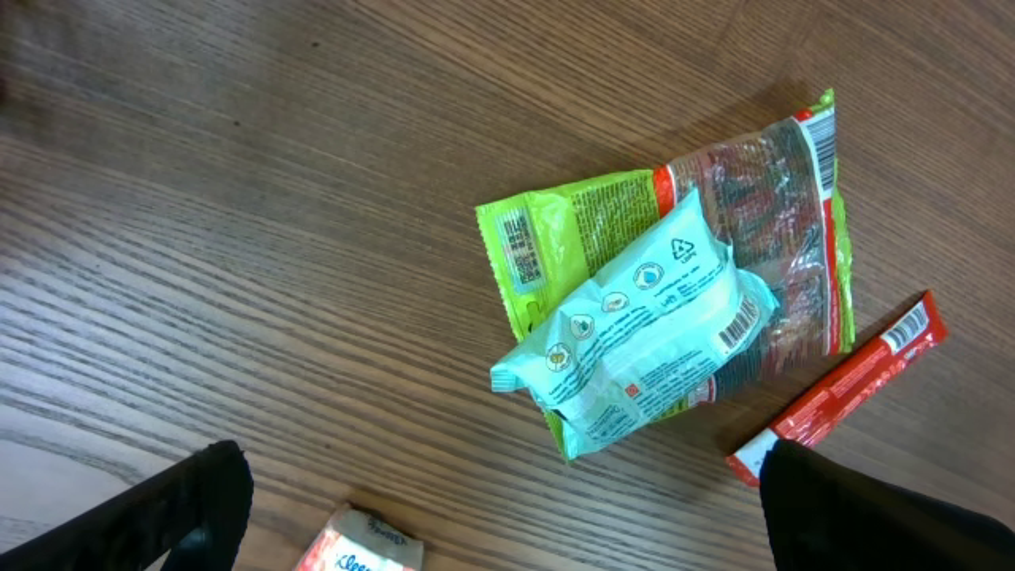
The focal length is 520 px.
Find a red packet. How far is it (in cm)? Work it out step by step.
Location: (804, 422)
Edge pixels: (738, 477), (938, 313)
Apparent size = √((938 - 738)² + (477 - 313)²) = 259 px
Actual size ≈ 15.3 cm
Distance from the camera = focal length · actual size / apparent size = 520 · 15.3 / 259 = 30.7 cm
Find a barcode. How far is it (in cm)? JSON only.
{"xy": [911, 325], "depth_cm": 29.4}
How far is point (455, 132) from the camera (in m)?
0.228
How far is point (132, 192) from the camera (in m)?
0.212
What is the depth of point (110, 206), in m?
0.212
